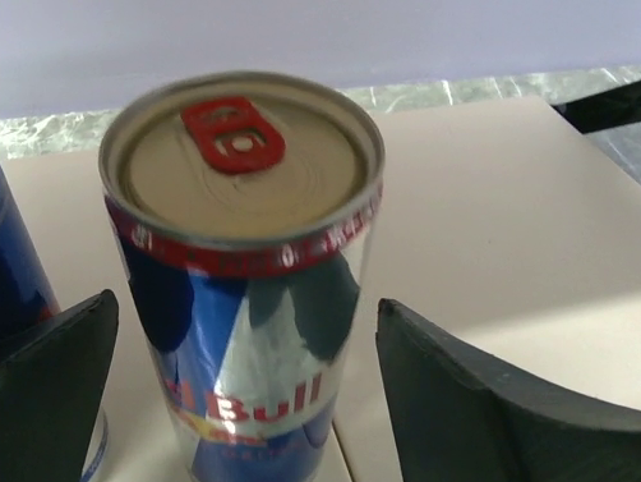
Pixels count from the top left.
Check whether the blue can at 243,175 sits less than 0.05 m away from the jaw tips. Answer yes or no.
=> No.
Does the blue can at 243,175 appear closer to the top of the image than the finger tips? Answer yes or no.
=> Yes.
